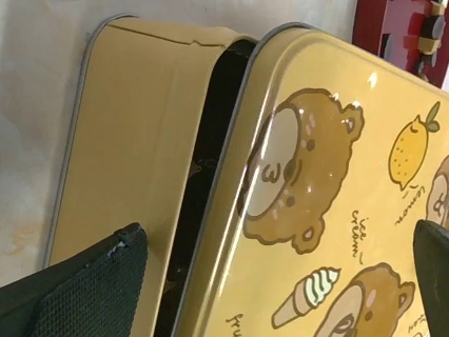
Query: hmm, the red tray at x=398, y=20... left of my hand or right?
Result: right
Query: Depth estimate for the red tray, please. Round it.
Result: about 46 cm
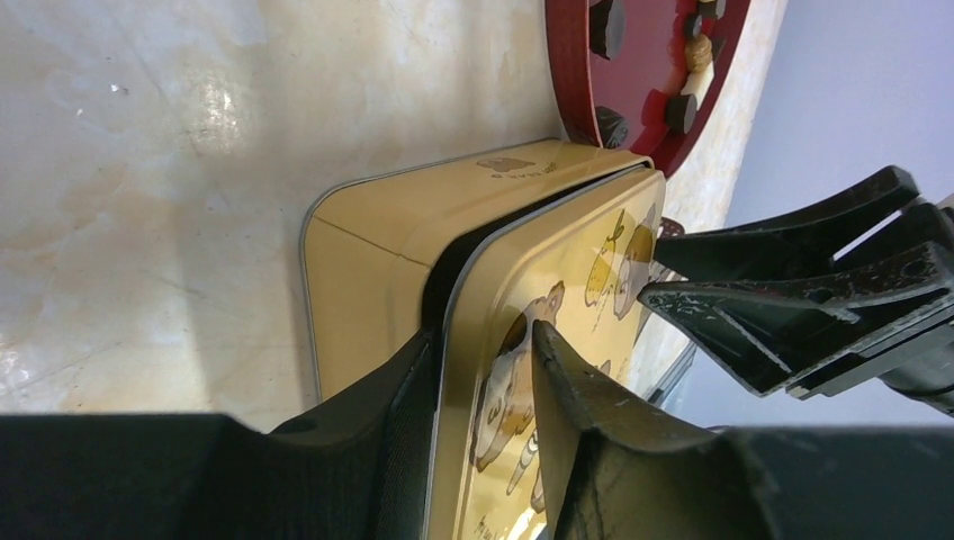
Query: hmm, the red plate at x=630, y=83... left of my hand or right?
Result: right
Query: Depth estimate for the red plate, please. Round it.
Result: about 34 cm
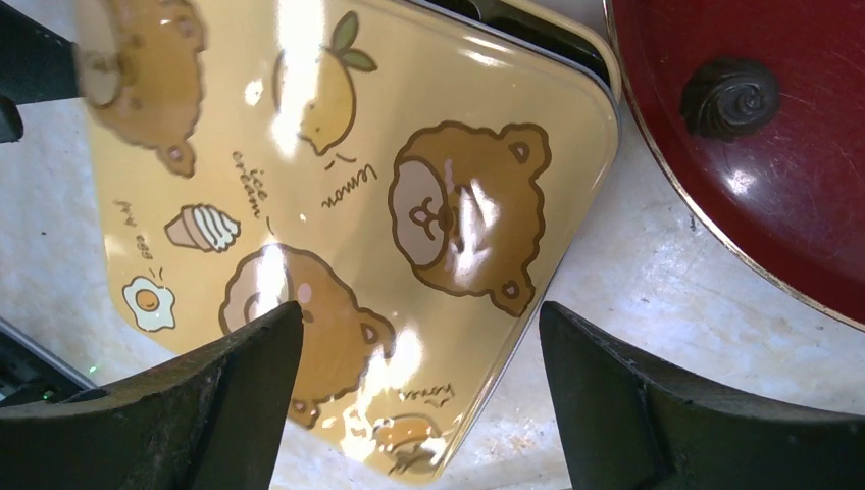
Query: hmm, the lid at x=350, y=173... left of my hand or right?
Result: left
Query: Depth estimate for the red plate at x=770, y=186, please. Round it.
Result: about 16 cm
